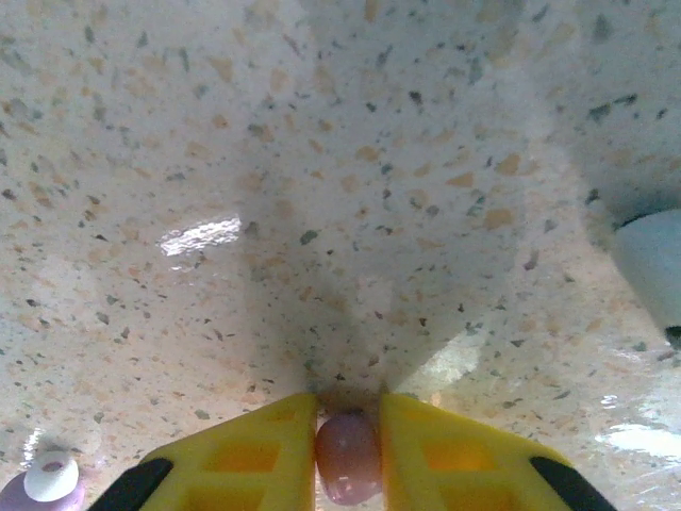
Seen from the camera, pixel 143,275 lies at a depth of 76mm.
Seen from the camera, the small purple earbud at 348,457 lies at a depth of 83mm.
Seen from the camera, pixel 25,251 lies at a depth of 75mm.
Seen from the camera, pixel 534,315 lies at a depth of 72mm.
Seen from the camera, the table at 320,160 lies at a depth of 60mm.
